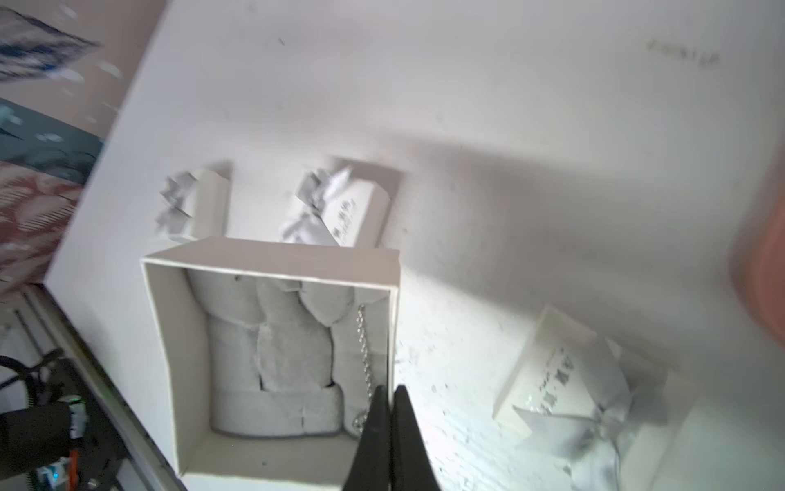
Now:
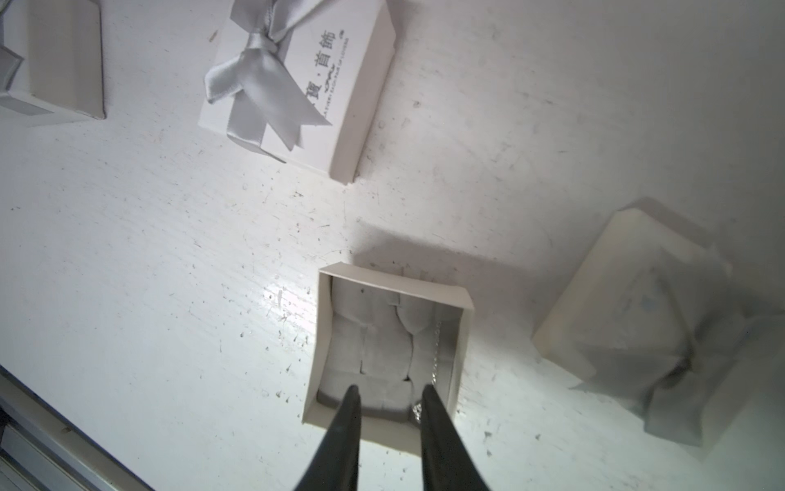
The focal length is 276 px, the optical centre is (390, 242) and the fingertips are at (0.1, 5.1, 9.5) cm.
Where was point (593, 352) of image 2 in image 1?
[529, 417]
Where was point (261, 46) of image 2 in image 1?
[310, 211]
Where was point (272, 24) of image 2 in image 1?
[316, 199]
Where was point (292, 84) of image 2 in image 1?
[325, 230]
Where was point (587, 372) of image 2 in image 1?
[526, 433]
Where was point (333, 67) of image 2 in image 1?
[348, 220]
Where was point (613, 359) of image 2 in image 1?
[542, 423]
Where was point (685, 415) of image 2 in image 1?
[600, 474]
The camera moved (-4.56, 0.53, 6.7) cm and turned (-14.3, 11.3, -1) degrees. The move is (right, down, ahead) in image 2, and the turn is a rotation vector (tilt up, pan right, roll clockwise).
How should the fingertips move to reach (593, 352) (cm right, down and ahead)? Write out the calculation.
In image 1: (529, 417)
Lens distortion: small
Corrected for the turn = (529, 417) rotated by (14.3, -11.3, 1) degrees = (453, 325)
Parallax in x = 453 - 593 = -140 px
Pixels from centre = 453 - 390 = 63 px
Depth = (focal length * move right - pixels from centre * move ahead) / parallax = (276 * (-4.56) - 63 * 6.7) / (-140) = (-1258.56 - 422.1) / (-140) = -1680.66 / (-140) = 12.0 cm
Right of the camera ~ 8.9 cm
Down from the camera ~ 4.5 cm
Offset = (right, down, depth) - fingertips = (8.9, 4.5, 12.0) - (0.1, 5.1, 9.5) = (8.8, -0.6, 2.5) cm
Would the fingertips close on that exact spot? no
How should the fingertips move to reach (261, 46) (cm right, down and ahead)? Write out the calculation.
In image 1: (310, 211)
Lens distortion: small, but non-square pixels can throw off triangulation
Depth by eye ~ 12.2 cm
Right of the camera ~ -5.7 cm
Down from the camera ~ -8.1 cm
Offset = (right, down, depth) - fingertips = (-5.7, -8.1, 12.2) - (0.1, 5.1, 9.5) = (-5.8, -13.2, 2.7) cm
Would the fingertips close on that exact spot? no
